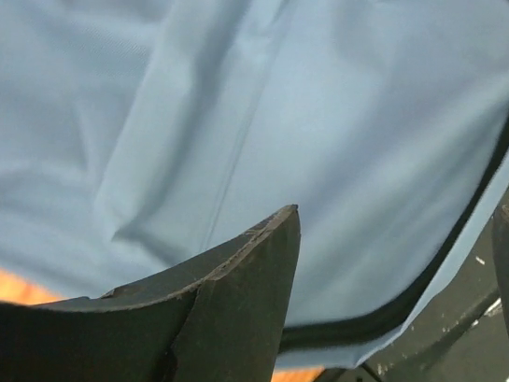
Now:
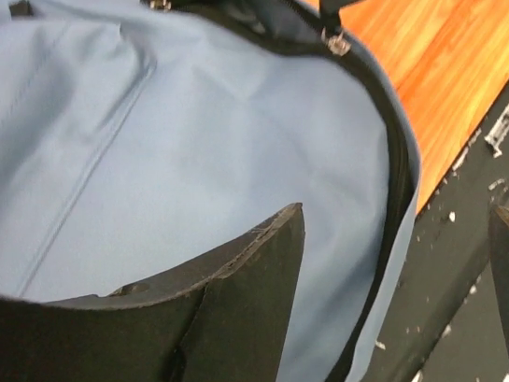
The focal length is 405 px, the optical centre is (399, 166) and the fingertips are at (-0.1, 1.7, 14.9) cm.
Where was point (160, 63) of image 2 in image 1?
out of view
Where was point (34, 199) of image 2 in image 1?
[231, 93]
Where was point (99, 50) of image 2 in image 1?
out of view
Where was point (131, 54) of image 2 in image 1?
out of view
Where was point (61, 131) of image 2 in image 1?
[246, 28]
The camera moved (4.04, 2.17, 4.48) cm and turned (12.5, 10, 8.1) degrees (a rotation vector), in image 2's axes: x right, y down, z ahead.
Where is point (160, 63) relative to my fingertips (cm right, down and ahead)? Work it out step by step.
In image 1: out of view, so can't triangulate
Depth by eye ≈ 22.9 cm
Right of the camera ≈ -13.7 cm
Down from the camera ≈ -5.9 cm
From the fingertips = (right, down, depth) - fingertips = (-13.7, -5.9, 22.9) - (-0.1, 1.7, 14.9) = (-13.6, -7.6, 8.0) cm
Is that point where the fingertips would close? no
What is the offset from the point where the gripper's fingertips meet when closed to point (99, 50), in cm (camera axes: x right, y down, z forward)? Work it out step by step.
In image 1: out of view, so can't triangulate
Depth by eye ≈ 21.3 cm
Right of the camera ≈ -16.0 cm
Down from the camera ≈ -6.2 cm
From the fingertips = (right, down, depth) - fingertips = (-16.0, -6.2, 21.3) - (-0.1, 1.7, 14.9) = (-15.9, -7.9, 6.4) cm
Is that point where the fingertips would close? no
